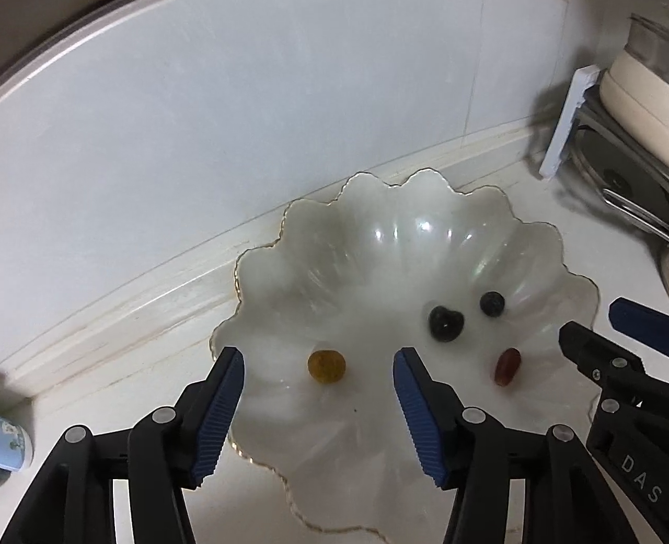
1. Give me the depth of the spot at pixel (84, 149). Answer in a sentence.
In this image, the depth of the spot at pixel (84, 149) is roughly 5.5 inches.
2. Is the spot at pixel (109, 344) nearer than 5 inches to the camera or not? (Y/N)
N
3. Quick sanity check: the spot at pixel (196, 497) more than 20 inches out from the camera? (Y/N)
N
4. Has the spot at pixel (449, 29) got more than 6 inches of space between it and the camera? (Y/N)
Y
5. Which one is deeper in the image, the spot at pixel (393, 230) or the spot at pixel (263, 456)? Answer in a sentence.
Comparing the spot at pixel (393, 230) and the spot at pixel (263, 456), the more distant object is the spot at pixel (393, 230).
